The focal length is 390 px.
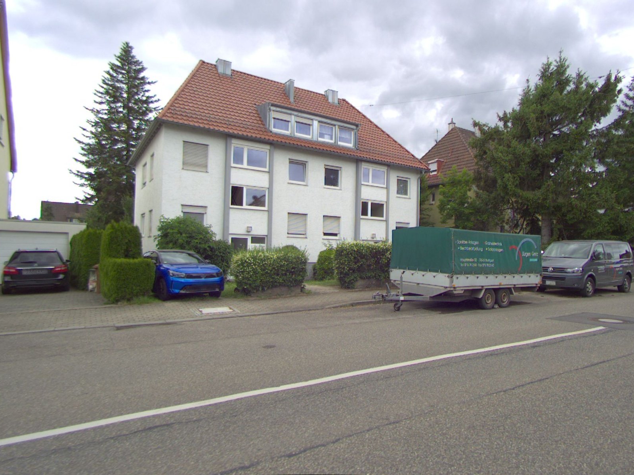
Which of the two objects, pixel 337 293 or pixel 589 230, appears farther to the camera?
pixel 589 230

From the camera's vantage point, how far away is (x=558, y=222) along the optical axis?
24.3 metres

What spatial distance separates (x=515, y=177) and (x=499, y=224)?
8.72 meters

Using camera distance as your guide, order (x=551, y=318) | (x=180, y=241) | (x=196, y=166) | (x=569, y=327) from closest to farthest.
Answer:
1. (x=569, y=327)
2. (x=551, y=318)
3. (x=180, y=241)
4. (x=196, y=166)

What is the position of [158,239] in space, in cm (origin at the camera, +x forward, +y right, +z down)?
(1652, -673, 10)

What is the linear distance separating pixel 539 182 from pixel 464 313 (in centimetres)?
1870

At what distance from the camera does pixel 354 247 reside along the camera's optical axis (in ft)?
43.5

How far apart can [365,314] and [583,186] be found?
20208mm

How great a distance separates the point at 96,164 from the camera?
37.9 metres

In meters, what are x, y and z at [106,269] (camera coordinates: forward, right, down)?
(9.87, -5.32, 0.78)

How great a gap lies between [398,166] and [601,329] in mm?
18244

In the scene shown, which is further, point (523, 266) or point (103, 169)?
point (103, 169)

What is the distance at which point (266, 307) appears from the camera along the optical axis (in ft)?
33.2

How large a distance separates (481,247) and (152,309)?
846cm

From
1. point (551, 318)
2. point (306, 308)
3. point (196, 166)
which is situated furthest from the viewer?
point (196, 166)

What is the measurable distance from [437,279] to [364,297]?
2.51 metres

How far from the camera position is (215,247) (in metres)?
17.2

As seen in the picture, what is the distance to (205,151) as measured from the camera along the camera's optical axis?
18.4m

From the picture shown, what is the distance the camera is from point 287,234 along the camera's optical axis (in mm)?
20619

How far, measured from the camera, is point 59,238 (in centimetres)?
1743

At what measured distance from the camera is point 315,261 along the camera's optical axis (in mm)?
19651

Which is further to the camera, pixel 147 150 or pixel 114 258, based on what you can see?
pixel 147 150

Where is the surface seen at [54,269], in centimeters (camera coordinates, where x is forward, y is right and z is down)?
(1274, -859, 100)
